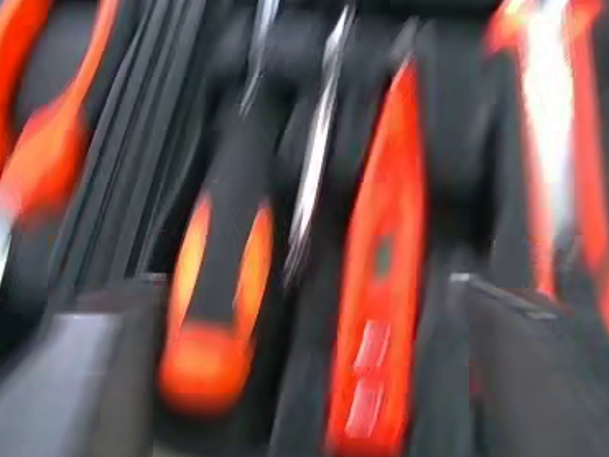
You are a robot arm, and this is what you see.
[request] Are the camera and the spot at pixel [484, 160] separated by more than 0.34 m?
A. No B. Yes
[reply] A
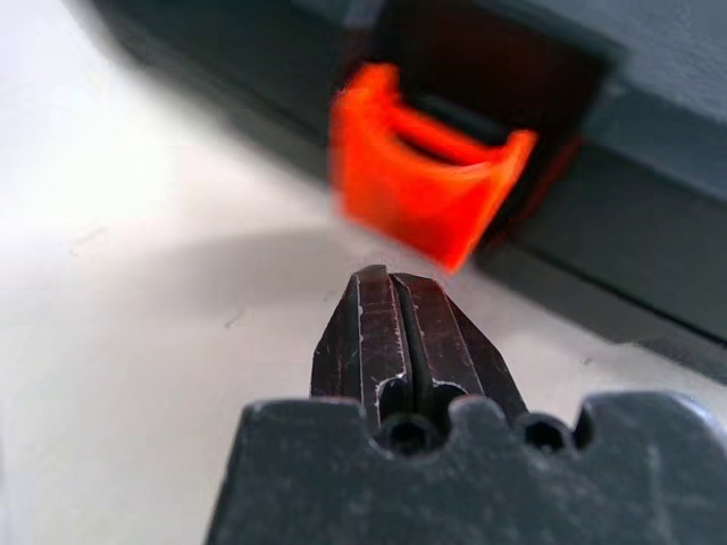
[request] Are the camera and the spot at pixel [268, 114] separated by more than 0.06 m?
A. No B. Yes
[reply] B
